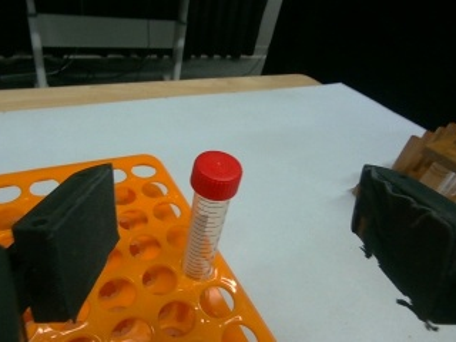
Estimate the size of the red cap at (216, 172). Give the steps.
Real span ≈ 2.1 cm
Endpoints: (208, 199), (223, 153)
Span in the image = √((223 - 208)² + (199 - 153)²) = 48 px
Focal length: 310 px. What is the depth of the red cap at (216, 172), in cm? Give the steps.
Distance = focal length × real span / span in the image = 310 × 2.1 / 48 = 13.6 cm
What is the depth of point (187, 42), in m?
2.308
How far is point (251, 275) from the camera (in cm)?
23.3
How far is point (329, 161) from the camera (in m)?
0.387
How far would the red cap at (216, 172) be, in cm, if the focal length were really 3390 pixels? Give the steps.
Distance = focal length × real span / span in the image = 3390 × 2.1 / 48 = 148.3 cm
